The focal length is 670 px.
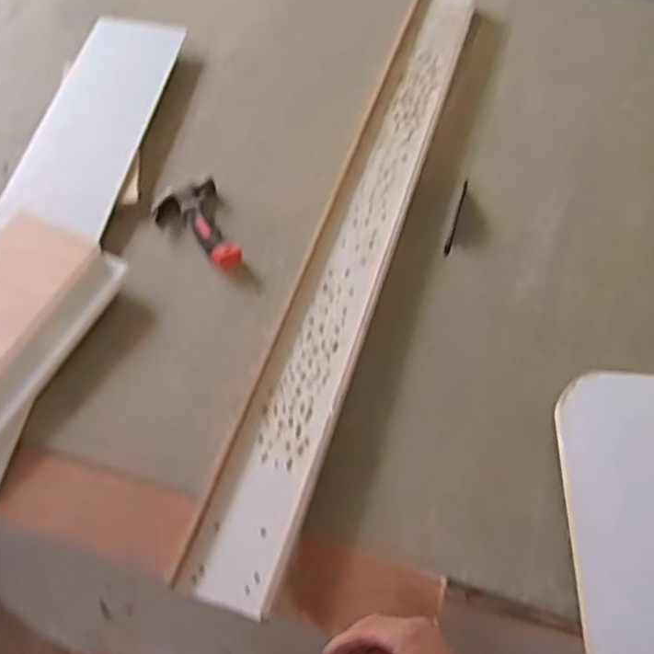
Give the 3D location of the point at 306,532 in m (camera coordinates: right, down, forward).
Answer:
(-0.022, 0.222, 0.715)

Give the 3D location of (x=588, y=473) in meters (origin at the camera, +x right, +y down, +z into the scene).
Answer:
(0.294, 0.165, 0.748)

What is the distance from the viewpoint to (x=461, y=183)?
101.2 centimetres

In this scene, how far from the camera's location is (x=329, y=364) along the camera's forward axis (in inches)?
32.18

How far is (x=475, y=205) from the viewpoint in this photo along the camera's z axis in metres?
0.988

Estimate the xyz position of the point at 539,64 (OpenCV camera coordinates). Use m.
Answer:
(0.378, -0.466, 1.195)

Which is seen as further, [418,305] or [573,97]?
[573,97]

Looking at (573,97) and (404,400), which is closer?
(404,400)

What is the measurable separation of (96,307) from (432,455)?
1.509ft

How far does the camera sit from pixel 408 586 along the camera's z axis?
692mm

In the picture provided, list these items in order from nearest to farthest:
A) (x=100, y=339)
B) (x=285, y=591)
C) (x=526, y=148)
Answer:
1. (x=285, y=591)
2. (x=100, y=339)
3. (x=526, y=148)

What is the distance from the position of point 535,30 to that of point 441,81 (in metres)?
0.246

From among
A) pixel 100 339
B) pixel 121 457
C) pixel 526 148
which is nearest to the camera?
pixel 121 457

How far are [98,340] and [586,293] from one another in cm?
65.5

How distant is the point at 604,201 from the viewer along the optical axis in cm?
100.5

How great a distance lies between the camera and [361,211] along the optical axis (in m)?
0.962

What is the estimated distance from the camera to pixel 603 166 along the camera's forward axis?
1076 millimetres

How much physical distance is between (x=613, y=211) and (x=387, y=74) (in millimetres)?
424

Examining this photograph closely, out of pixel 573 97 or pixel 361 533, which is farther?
pixel 573 97

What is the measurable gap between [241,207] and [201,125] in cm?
17.4

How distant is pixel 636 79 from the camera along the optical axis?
4.033 feet

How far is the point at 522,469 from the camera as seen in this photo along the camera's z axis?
2.552ft

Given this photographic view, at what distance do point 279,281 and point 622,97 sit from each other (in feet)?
2.491
